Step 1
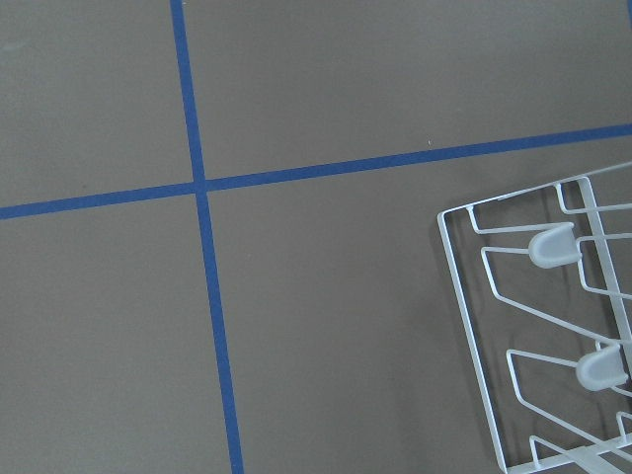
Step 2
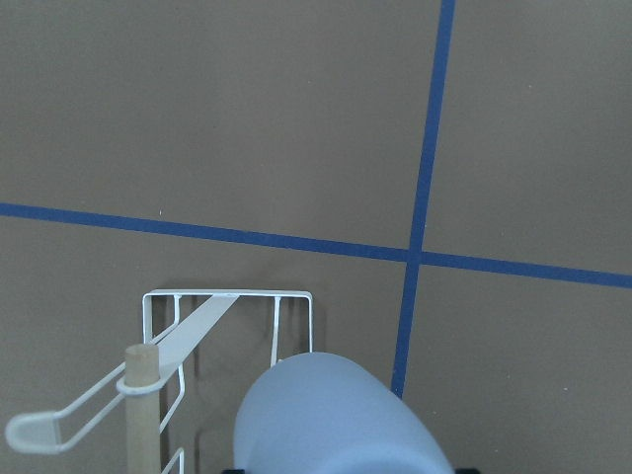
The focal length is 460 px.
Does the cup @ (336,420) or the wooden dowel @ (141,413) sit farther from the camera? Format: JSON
{"result": "wooden dowel"}
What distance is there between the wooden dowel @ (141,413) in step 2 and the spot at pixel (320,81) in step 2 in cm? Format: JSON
{"result_cm": 25.7}
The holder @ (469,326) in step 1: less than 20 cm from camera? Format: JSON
{"result": false}
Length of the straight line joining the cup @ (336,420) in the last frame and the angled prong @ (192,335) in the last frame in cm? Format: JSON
{"result_cm": 13.7}
